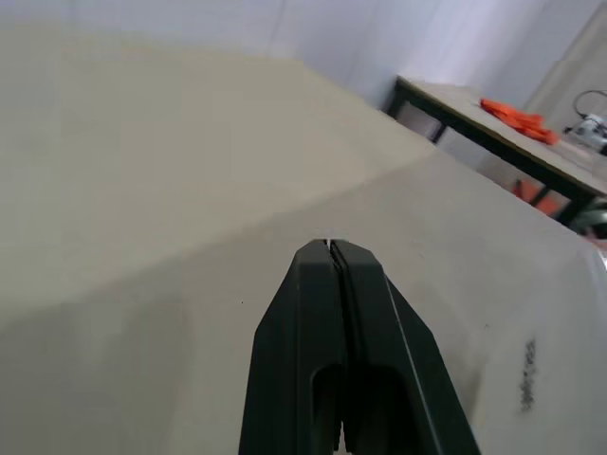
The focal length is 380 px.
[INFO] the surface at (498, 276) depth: 356 mm
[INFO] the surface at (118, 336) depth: 170 mm
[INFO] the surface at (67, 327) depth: 165 mm
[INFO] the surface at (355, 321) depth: 65 mm
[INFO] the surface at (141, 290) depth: 195 mm
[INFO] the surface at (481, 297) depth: 313 mm
